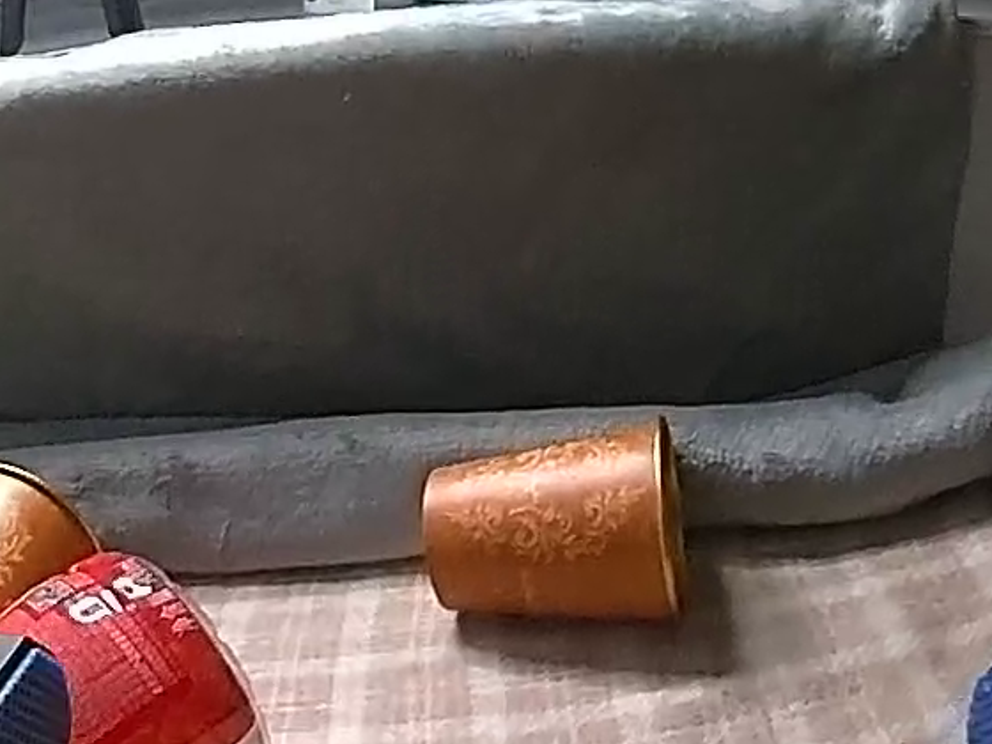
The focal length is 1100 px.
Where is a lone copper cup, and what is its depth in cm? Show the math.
Location: (558, 537)
Edges: (424, 542), (679, 519)
Size in the image = sqrt((679 - 424)^2 + (542 - 519)^2) = 256 px
True size: about 8.6 cm
Depth = focal length * true size / size in the image = 1100 * 8.6 / 256 = 37.0 cm
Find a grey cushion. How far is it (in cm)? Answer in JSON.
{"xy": [188, 217], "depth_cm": 41.5}
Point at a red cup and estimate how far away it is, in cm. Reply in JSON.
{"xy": [135, 732], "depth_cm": 24.8}
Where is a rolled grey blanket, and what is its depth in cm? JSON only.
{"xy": [220, 484], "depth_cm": 40.6}
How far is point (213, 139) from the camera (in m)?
0.404
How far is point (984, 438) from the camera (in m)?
0.395
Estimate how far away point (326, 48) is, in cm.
40.0
